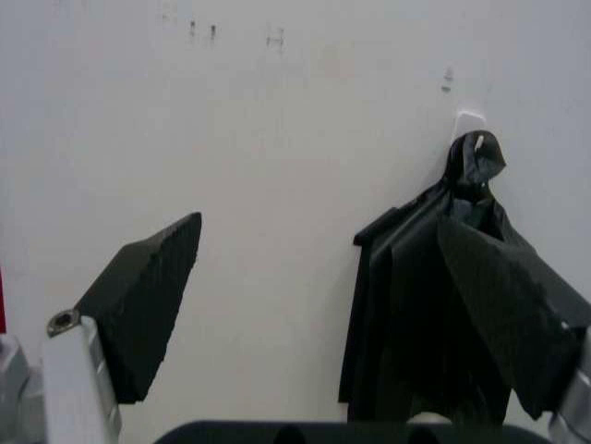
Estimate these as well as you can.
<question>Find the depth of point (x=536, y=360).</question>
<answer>7.5 cm</answer>
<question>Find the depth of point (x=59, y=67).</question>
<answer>44.1 cm</answer>
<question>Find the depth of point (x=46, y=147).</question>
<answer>46.2 cm</answer>
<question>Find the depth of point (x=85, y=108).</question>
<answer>45.5 cm</answer>
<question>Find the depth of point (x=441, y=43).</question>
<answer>46.7 cm</answer>
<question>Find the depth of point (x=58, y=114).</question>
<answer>45.4 cm</answer>
